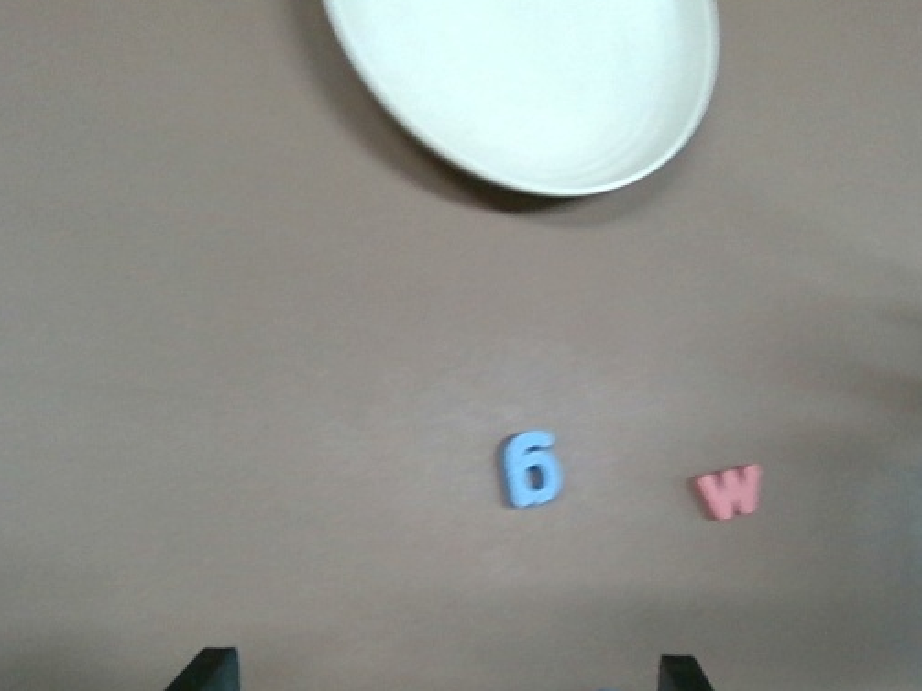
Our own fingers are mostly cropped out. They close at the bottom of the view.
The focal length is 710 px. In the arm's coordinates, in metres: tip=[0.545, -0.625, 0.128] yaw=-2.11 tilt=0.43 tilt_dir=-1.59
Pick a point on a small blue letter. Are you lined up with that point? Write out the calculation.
Small blue letter: pixel (532, 475)
Going straight down, the gripper lands at: (348, 614)
Error right in the image ≈ 0.082 m
Error up in the image ≈ 0.056 m
Image right, in the arm's axes = (cos(yaw), sin(yaw)) = (cos(-2.11), sin(-2.11)) = (-0.513, -0.858)
Image up, in the arm's axes = (-sin(yaw), cos(yaw)) = (0.858, -0.513)
Move = error right × image right + error up × image up = 0.082 × (-0.513, -0.858) + 0.056 × (0.858, -0.513) = (0.006, -0.099) m
New position = tip + move = (0.545, -0.625) + (0.006, -0.099) = (0.551, -0.724) m
Distance to move = √(0.006² + (-0.099)²) = 0.099 m
Lined up (within 0.02 m)? 0.099 ≥ 0.02, so no
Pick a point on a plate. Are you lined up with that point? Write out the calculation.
Plate: pixel (556, 83)
Going straight down, the gripper lands at: (348, 614)
Error right in the image ≈ 0.099 m
Error up in the image ≈ 0.247 m
Image right, in the arm's axes = (cos(yaw), sin(yaw)) = (cos(-2.11), sin(-2.11)) = (-0.513, -0.858)
Image up, in the arm's axes = (-sin(yaw), cos(yaw)) = (0.858, -0.513)
Move = error right × image right + error up × image up = 0.099 × (-0.513, -0.858) + 0.247 × (0.858, -0.513) = (0.161, -0.212) m
New position = tip + move = (0.545, -0.625) + (0.161, -0.212) = (0.706, -0.837) m
Distance to move = √(0.161² + (-0.212)²) = 0.266 m
Lined up (within 0.02 m)? 0.266 ≥ 0.02, so no
